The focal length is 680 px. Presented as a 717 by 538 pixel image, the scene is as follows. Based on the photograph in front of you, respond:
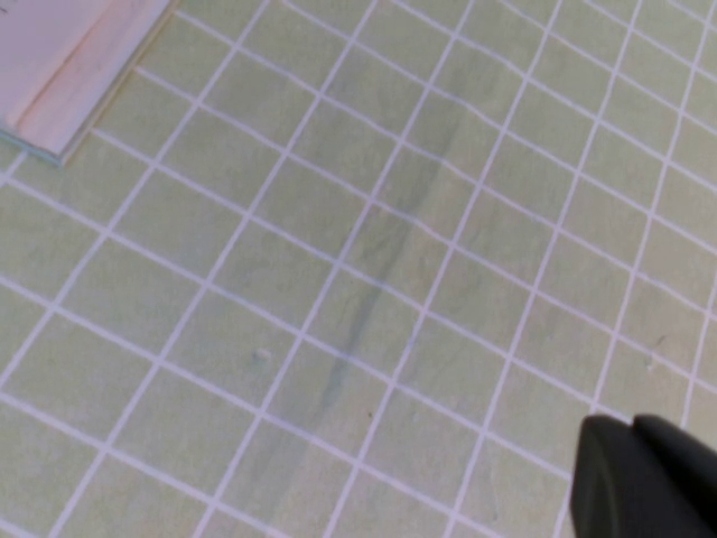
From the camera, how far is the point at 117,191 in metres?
0.310

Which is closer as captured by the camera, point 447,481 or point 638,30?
point 447,481

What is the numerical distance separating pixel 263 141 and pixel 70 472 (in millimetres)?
173

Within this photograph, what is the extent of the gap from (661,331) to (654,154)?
0.361 feet

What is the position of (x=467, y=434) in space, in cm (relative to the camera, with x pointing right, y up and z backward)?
(5.2, -7.0, -31.9)

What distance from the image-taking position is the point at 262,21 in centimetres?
36.0

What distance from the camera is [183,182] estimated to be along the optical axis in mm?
320

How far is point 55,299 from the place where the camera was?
288 millimetres

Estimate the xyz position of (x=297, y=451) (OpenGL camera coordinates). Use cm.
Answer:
(-2.5, -7.3, -29.6)

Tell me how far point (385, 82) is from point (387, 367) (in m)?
0.157

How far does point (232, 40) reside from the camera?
0.351 m

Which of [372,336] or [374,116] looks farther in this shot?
[374,116]

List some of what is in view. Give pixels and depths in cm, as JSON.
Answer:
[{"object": "book", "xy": [56, 67], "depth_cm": 31.4}]

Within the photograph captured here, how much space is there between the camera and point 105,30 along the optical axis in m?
0.328

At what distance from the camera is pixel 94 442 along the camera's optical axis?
27.5cm

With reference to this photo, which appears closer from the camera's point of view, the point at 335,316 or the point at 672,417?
the point at 335,316

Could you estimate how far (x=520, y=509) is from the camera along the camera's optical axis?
315mm

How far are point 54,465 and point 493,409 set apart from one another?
0.634ft
